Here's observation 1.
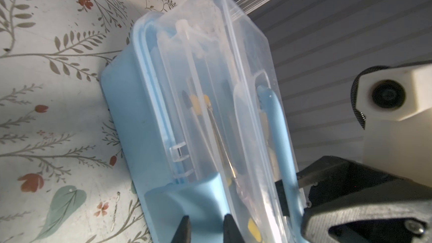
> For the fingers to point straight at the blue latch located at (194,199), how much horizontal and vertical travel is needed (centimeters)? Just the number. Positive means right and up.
(-0.5, +1.6)
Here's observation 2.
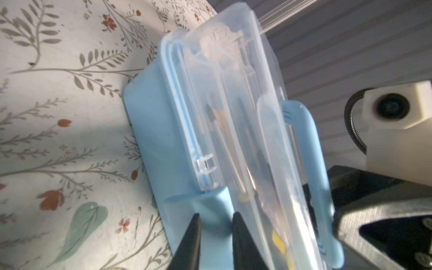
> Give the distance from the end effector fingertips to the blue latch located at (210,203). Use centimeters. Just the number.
1.2
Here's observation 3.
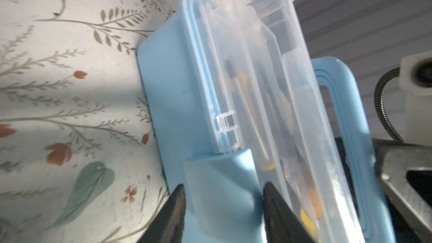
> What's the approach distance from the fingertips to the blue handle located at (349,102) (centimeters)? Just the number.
2.5
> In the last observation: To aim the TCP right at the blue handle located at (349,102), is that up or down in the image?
up
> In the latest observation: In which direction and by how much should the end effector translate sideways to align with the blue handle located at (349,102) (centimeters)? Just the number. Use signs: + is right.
+7.5
